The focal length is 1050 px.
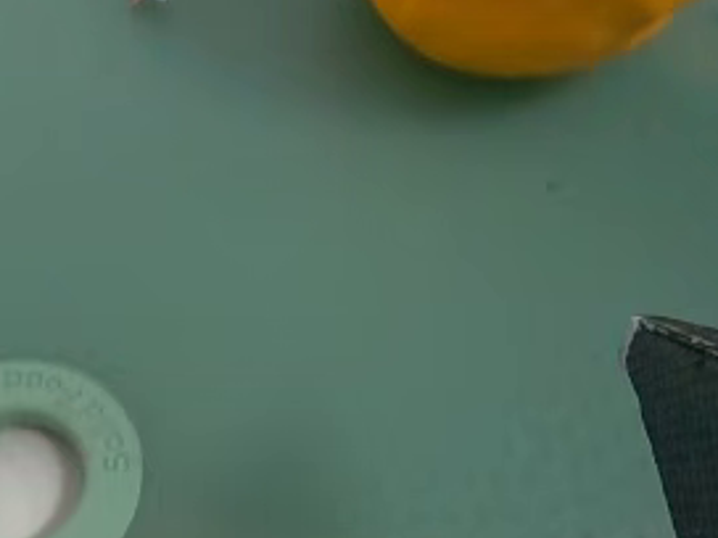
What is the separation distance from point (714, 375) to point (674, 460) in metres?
0.012

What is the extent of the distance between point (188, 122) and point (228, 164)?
12 mm

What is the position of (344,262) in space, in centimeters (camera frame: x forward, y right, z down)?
(16.8, -0.3, -0.1)

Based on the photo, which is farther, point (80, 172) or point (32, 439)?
point (80, 172)

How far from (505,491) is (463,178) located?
0.056 metres

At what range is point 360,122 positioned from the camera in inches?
7.33

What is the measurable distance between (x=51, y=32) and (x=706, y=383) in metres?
0.137

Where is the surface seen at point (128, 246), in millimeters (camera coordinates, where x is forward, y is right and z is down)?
(164, -37, -4)

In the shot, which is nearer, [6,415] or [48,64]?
[6,415]

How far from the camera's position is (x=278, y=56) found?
0.631ft

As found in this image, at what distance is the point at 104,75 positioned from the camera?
18.4 centimetres

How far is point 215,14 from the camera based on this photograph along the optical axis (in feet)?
0.642

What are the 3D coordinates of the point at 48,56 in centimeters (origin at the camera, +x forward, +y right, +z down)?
(18.4, -5.6, -3.9)

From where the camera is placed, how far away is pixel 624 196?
7.29 inches

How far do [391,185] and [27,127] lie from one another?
6.3 cm

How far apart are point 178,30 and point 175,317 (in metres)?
0.063

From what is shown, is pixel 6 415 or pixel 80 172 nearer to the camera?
pixel 6 415

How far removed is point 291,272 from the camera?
6.53 inches

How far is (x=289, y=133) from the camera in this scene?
183mm

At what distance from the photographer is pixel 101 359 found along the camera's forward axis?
5.95 inches

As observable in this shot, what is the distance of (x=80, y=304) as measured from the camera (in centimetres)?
15.6
